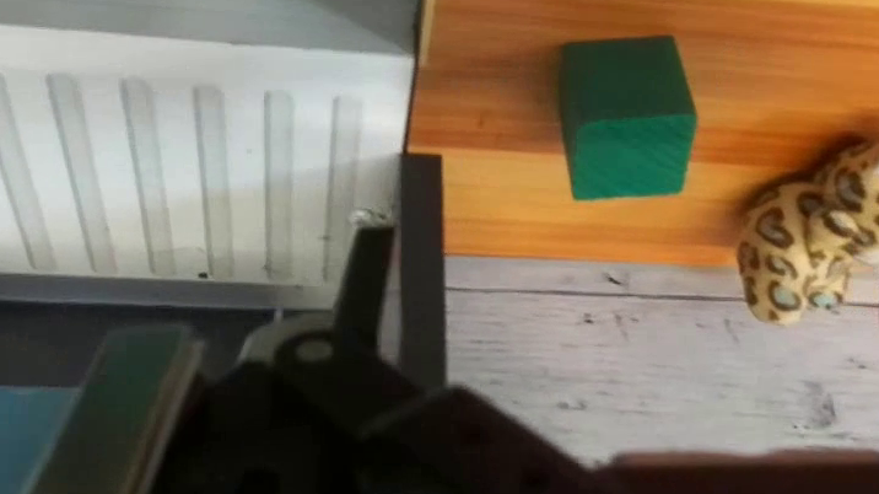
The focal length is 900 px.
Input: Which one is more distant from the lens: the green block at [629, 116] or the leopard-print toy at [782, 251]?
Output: leopard-print toy
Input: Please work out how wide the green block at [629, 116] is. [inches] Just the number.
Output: 1.3
